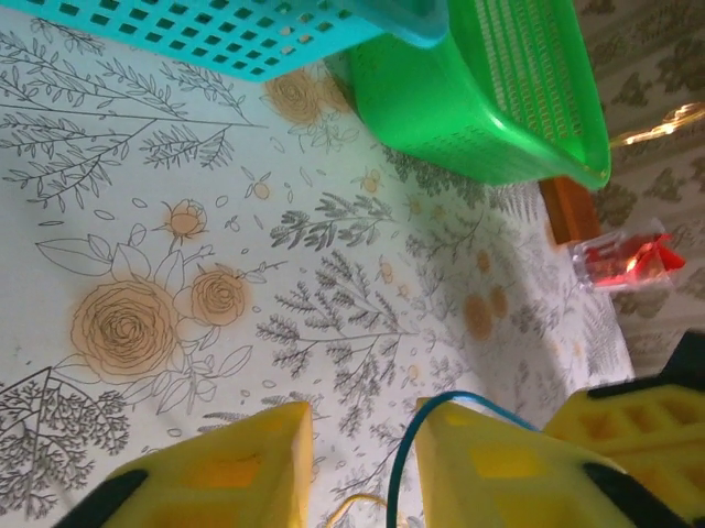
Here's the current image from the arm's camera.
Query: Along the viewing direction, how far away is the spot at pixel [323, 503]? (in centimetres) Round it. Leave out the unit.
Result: 21
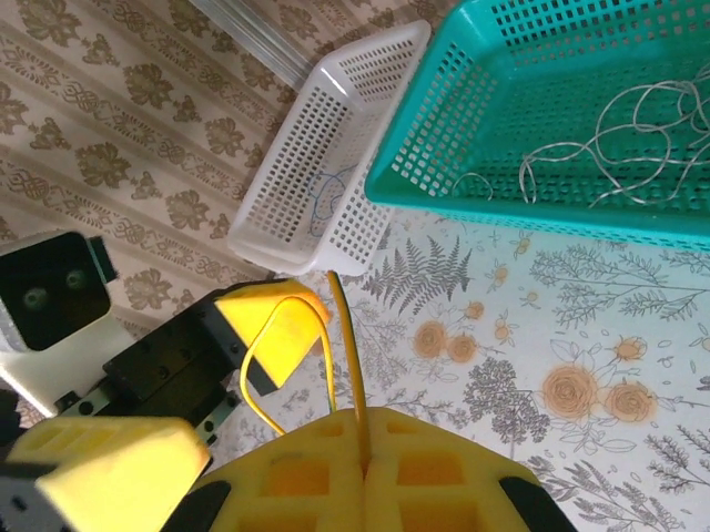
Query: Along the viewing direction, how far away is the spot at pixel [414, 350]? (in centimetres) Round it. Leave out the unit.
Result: 46
